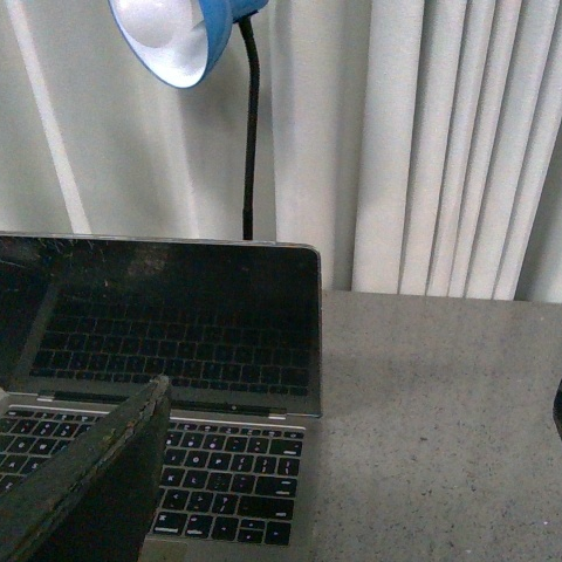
Prompt: How far ahead of the fingertips, along the gripper's axis, is the laptop?
A. 48 mm
B. 219 mm
C. 466 mm
D. 103 mm
Response: B. 219 mm

Prompt: By how much, and which way, is the laptop off to the side of the gripper?
A. 79 mm to the left
B. 79 mm to the right
Response: A. 79 mm to the left

